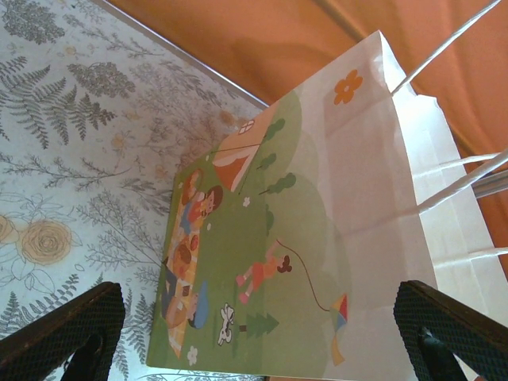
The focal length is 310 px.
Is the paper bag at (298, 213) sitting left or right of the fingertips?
right
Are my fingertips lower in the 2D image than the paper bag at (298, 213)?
yes
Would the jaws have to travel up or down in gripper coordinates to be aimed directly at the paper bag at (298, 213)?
down
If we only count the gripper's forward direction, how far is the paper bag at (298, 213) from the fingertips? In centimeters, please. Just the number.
10.6
